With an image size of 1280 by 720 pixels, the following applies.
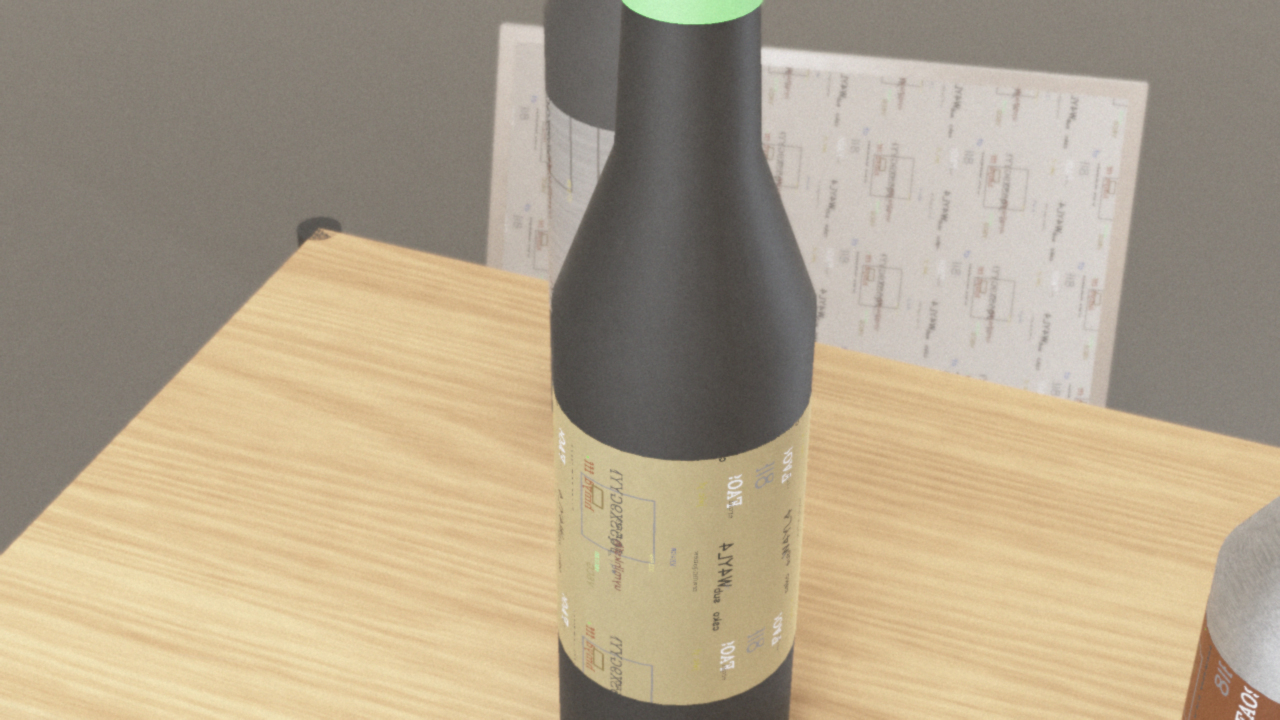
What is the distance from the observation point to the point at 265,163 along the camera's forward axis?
1.429m

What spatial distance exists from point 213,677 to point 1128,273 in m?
0.874

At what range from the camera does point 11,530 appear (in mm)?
1120

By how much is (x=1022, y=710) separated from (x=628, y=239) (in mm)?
197

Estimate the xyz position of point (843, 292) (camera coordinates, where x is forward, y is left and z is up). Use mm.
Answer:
(1148, -110, 36)

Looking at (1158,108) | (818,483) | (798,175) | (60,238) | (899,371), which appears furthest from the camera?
(1158,108)

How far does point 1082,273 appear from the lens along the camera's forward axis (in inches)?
44.27

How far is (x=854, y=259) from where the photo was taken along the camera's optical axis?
114.3 centimetres

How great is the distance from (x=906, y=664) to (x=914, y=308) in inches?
22.76

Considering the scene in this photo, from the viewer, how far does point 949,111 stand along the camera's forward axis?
111.6 cm

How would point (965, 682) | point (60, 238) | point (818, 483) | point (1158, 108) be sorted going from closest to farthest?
point (965, 682) → point (818, 483) → point (60, 238) → point (1158, 108)

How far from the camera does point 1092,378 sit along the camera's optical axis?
3.731 ft

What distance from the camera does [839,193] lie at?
113.6 cm

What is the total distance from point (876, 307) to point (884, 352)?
0.025 m

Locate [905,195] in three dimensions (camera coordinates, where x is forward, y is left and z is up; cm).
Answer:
(113.0, -14.1, 8.7)

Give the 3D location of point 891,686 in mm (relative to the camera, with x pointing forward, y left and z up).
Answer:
(574, -68, -88)

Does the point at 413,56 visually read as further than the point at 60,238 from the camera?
Yes

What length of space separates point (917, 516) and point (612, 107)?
0.155 meters

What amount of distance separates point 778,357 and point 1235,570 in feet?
0.361

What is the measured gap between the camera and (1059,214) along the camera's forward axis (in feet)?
3.672

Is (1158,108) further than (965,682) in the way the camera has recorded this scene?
Yes

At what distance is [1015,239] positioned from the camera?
112.6 cm

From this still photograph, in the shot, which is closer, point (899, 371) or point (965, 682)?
point (965, 682)
